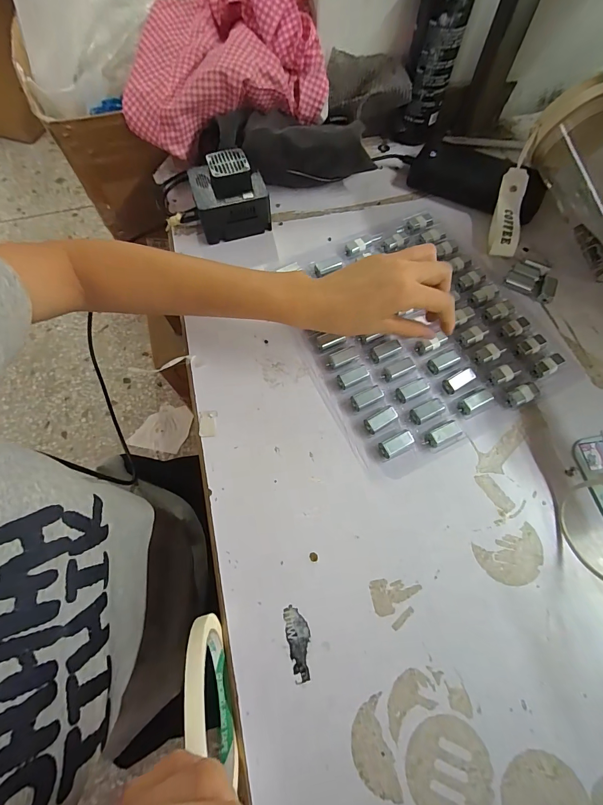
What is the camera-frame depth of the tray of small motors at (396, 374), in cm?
34.8
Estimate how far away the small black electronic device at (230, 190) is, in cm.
38.9
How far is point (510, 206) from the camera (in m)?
0.38
